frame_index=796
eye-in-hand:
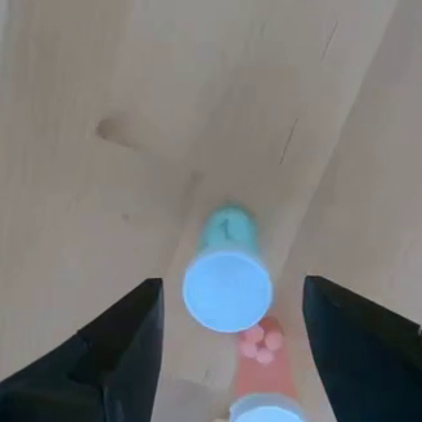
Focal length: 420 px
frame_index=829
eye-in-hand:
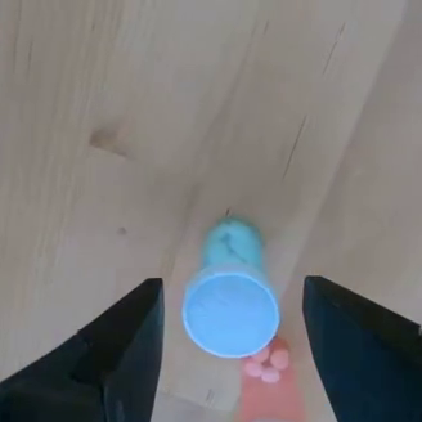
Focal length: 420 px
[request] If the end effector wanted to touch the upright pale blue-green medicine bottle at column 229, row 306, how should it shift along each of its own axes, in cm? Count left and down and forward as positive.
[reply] (+0.2, +0.2, -0.1)
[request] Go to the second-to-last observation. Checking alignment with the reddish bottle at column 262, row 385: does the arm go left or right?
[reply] right
